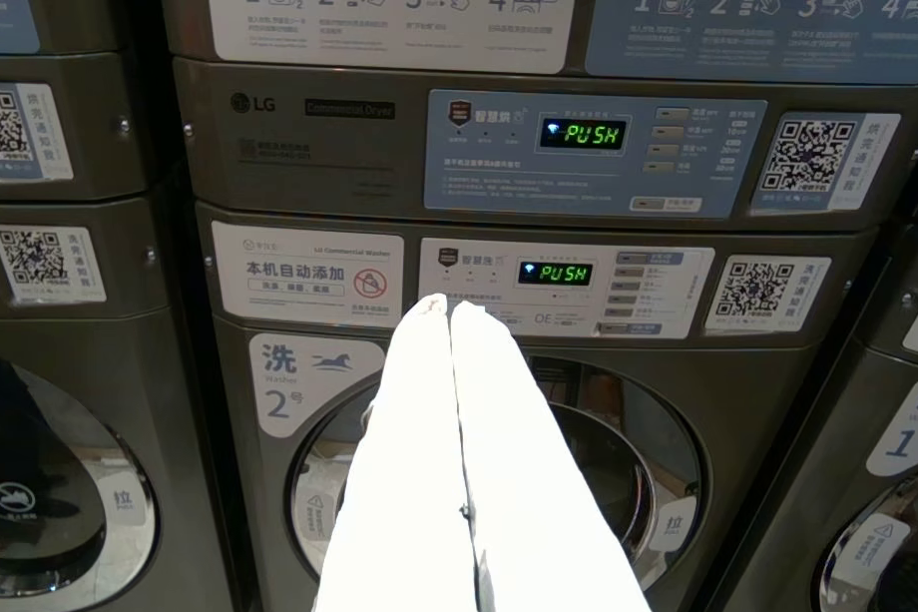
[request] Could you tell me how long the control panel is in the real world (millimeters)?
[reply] 280mm
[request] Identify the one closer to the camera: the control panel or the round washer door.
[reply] The control panel
